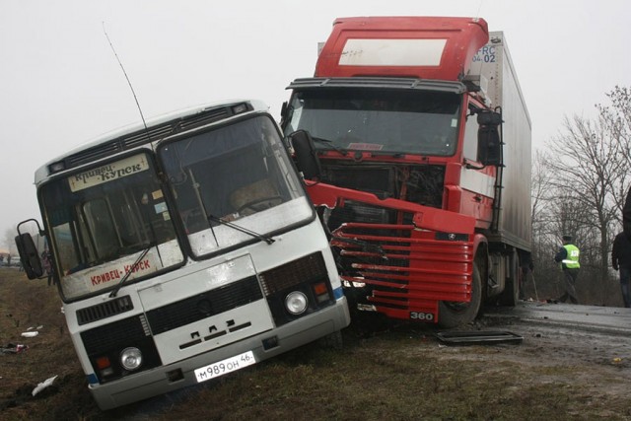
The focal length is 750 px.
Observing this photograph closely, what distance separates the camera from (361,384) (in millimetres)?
6094

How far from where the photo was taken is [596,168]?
38.1 m

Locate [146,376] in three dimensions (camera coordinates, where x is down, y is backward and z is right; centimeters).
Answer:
(143, -650, -146)

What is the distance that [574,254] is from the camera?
64.4 feet

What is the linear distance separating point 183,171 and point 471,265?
10.9ft

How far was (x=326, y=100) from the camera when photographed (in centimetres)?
959

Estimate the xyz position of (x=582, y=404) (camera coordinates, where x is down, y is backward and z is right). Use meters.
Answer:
(1.25, -4.83, 1.72)

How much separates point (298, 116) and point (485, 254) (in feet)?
10.2

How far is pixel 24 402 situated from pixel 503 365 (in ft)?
16.0

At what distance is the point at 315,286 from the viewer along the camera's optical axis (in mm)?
6672

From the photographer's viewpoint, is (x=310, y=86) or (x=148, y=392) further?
(x=310, y=86)

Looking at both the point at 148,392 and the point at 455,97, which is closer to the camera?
the point at 148,392

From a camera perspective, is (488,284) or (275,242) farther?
(488,284)

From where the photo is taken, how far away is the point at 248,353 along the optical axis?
21.5 ft

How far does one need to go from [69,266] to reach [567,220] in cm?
3633

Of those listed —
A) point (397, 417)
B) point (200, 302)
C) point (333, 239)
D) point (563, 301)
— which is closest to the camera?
point (397, 417)

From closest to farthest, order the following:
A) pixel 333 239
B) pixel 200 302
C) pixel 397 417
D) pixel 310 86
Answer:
pixel 397 417 < pixel 200 302 < pixel 333 239 < pixel 310 86

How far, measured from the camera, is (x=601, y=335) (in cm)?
913

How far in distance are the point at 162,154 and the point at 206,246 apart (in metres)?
0.91

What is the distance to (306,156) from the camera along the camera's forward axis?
725 centimetres

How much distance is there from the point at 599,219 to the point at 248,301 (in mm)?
34053

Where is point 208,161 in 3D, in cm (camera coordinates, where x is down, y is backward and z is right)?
(-44, -666, -95)

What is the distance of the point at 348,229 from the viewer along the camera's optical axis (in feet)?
27.3
